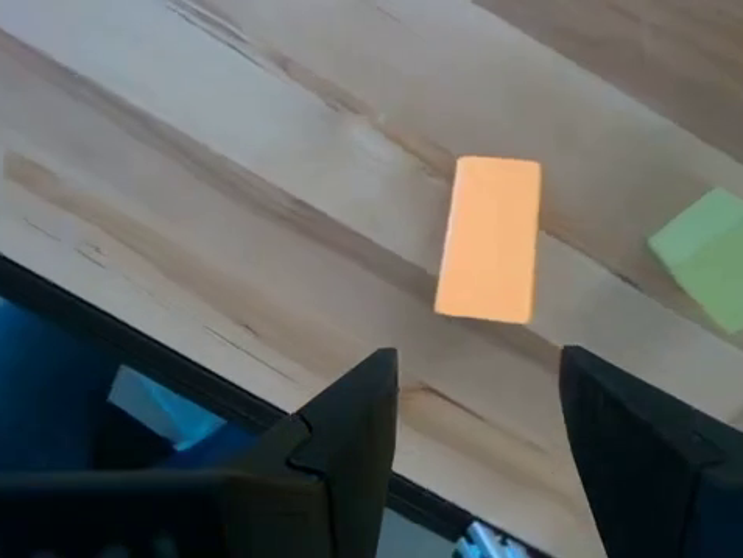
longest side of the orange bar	2 inches
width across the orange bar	1 inch
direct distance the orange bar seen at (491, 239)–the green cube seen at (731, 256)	3 inches
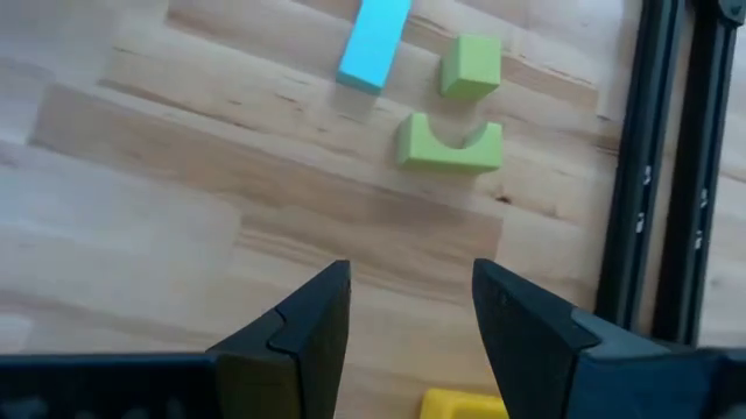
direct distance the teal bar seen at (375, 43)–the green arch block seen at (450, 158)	3 inches
